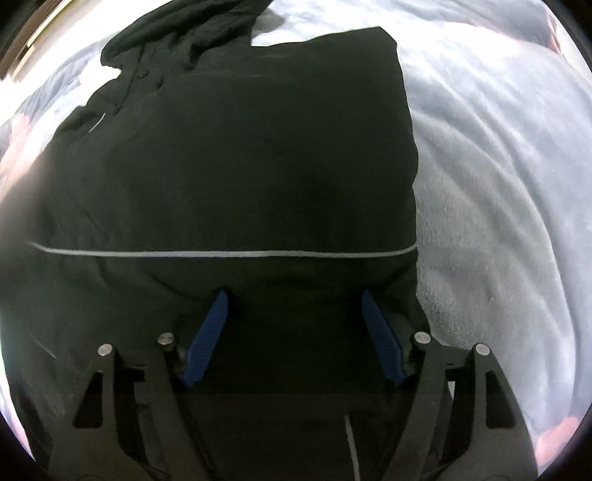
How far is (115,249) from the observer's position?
0.391 ft

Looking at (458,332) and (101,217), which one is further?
(101,217)

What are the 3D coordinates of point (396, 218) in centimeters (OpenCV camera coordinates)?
(5.4, -1.1, 11.1)

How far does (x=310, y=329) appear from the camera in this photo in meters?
0.105

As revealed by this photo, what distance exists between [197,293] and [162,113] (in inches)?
5.31

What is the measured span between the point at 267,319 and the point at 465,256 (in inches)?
4.69

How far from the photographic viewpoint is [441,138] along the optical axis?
0.135 metres

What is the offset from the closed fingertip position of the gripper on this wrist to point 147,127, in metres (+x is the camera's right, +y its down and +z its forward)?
(-0.112, -0.121, 0.002)

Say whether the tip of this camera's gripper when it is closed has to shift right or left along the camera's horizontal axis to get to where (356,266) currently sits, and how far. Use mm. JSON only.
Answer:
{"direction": "right", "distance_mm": 30}

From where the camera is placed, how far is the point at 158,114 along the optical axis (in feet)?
0.433

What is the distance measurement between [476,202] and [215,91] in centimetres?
19.5

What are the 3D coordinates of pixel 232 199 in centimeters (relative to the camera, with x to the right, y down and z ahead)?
(-3.3, -2.1, 11.7)

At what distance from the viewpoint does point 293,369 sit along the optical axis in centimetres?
10.0

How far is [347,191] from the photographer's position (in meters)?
0.112

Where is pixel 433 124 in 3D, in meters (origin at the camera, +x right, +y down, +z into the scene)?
(0.112, -0.092, 0.141)

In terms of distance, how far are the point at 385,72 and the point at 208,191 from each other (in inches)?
5.70

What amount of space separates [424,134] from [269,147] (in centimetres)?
11.8

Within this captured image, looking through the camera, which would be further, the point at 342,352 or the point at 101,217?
the point at 101,217

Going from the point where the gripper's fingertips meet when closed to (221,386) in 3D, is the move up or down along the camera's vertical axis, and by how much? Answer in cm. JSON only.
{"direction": "down", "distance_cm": 4.0}

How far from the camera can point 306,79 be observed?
0.404 ft

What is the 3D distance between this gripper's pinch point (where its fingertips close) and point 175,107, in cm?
16.0

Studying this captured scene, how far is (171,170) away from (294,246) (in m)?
0.090

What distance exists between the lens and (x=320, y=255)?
0.366 ft

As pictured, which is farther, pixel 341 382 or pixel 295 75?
pixel 295 75

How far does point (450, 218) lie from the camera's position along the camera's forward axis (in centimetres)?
11.5
